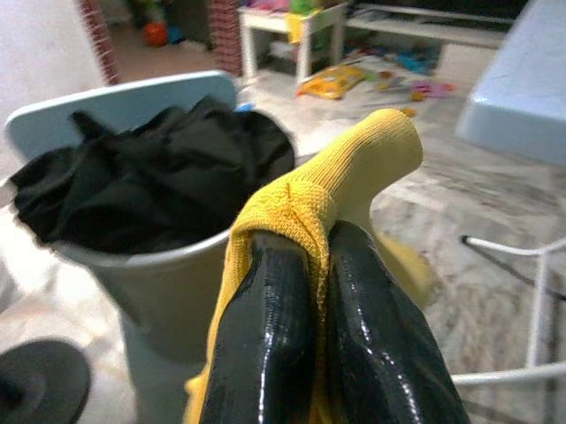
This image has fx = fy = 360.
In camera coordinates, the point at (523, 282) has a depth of 40 in.
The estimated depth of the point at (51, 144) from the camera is 21 in.
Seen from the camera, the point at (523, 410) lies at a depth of 31 in.
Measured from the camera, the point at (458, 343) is 35 in away.
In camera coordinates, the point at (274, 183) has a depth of 4 in.
